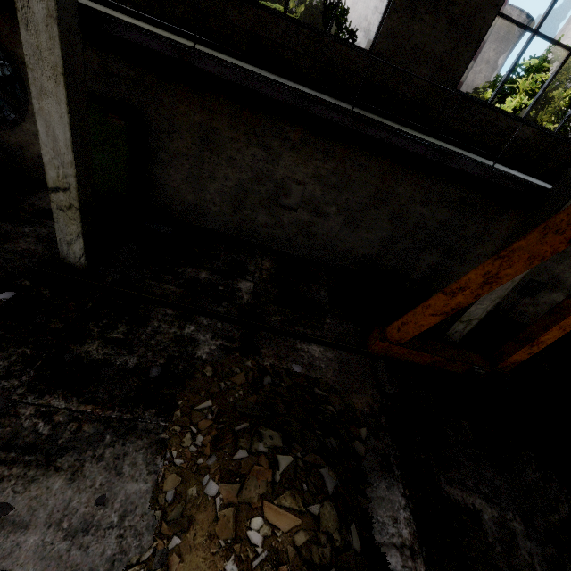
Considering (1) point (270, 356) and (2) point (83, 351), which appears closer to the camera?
(2) point (83, 351)

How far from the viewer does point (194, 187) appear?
7.58 m

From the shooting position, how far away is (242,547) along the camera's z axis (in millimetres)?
2828

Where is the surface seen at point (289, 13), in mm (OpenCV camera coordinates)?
(169, -11456, 12039)

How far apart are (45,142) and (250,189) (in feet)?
14.0

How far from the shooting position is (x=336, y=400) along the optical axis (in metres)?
5.10

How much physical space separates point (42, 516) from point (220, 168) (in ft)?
22.8

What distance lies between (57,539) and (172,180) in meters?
7.07

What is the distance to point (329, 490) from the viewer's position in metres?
3.42

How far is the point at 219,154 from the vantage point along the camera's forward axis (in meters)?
7.08

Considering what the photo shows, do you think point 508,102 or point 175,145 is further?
point 508,102

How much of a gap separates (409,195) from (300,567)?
25.2 ft

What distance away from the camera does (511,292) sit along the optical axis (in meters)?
9.34

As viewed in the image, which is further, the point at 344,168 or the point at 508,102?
the point at 508,102

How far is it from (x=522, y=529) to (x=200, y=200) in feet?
30.0

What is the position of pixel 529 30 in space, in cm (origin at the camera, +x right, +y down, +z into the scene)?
(481, -502, 562)

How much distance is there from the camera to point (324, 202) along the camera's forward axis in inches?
304

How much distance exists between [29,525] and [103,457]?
2.50 feet

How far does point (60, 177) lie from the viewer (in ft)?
14.9

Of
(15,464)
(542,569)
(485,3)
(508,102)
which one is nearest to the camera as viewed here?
(15,464)

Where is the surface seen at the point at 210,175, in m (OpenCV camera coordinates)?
(-1.95, -2.85, 7.38)

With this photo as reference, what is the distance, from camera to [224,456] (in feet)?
11.7

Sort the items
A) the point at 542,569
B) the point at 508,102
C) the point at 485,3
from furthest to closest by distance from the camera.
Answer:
the point at 508,102
the point at 485,3
the point at 542,569
